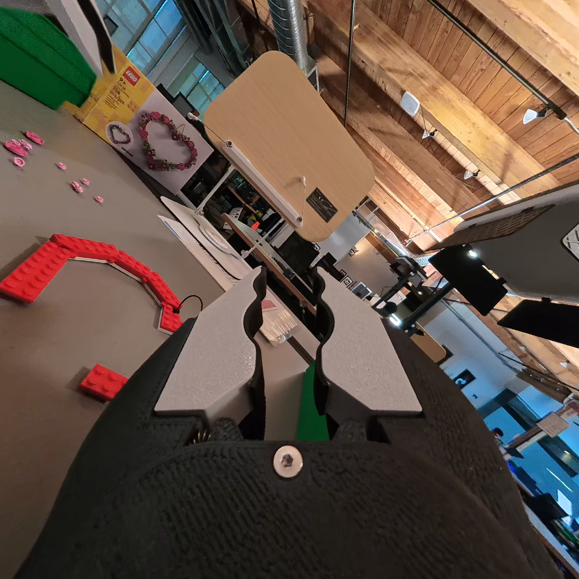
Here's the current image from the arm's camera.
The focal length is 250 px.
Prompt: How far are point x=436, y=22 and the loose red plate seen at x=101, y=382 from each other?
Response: I'd say 4044mm.

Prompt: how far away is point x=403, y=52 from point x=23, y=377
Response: Around 4344mm, point to point.

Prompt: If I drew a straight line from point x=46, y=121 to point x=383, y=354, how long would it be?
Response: Somewhere around 523mm.

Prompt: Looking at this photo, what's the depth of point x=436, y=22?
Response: I'd estimate 2560mm.

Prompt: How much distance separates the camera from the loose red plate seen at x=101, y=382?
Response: Looks like 138mm.

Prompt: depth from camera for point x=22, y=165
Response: Around 232mm.

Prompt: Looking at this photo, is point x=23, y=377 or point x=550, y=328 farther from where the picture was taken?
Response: My answer is point x=550, y=328.

